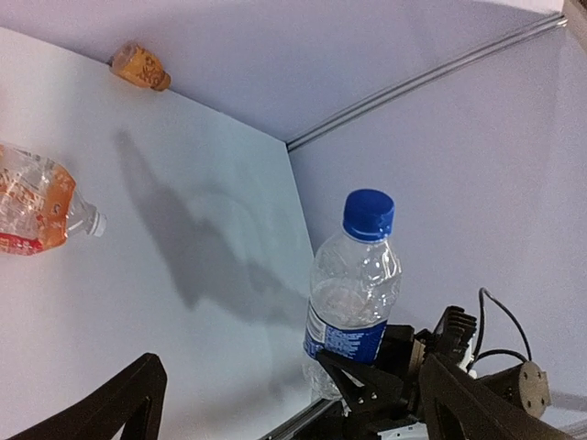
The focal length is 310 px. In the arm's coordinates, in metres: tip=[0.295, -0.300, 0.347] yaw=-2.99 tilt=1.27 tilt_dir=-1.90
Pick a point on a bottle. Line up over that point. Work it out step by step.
Bottle: pixel (355, 277)
Going straight down, the gripper lands at: (41, 352)
Error right in the picture ~ 0.088 m
Error up in the picture ~ 0.067 m
Picture right, in the arm's axes = (cos(yaw), sin(yaw)) = (cos(-2.99), sin(-2.99)) = (-0.989, -0.151)
Picture up, in the arm's axes = (-sin(yaw), cos(yaw)) = (0.151, -0.989)
Move = error right * picture right + error up * picture up = 0.088 * (-0.989, -0.151) + 0.067 * (0.151, -0.989) = (-0.077, -0.080) m
Target = tip + move = (0.295, -0.300) + (-0.077, -0.080) = (0.218, -0.380) m
Distance to move = sqrt((-0.077)**2 + (-0.080)**2) = 0.111 m
Lined up to begin with (within 0.02 m)? 0.111 >= 0.02, so no
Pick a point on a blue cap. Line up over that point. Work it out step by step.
Blue cap: pixel (370, 208)
Going straight down, the gripper lands at: (41, 352)
Error right in the picture ~ 0.057 m
Error up in the picture ~ 0.093 m
Picture right, in the arm's axes = (cos(yaw), sin(yaw)) = (cos(-2.99), sin(-2.99)) = (-0.989, -0.151)
Picture up, in the arm's axes = (-sin(yaw), cos(yaw)) = (0.151, -0.989)
Move = error right * picture right + error up * picture up = 0.057 * (-0.989, -0.151) + 0.093 * (0.151, -0.989) = (-0.042, -0.101) m
Target = tip + move = (0.295, -0.300) + (-0.042, -0.101) = (0.253, -0.401) m
Distance to move = sqrt((-0.042)**2 + (-0.101)**2) = 0.109 m
Lined up to begin with (within 0.02 m)? 0.109 >= 0.02, so no
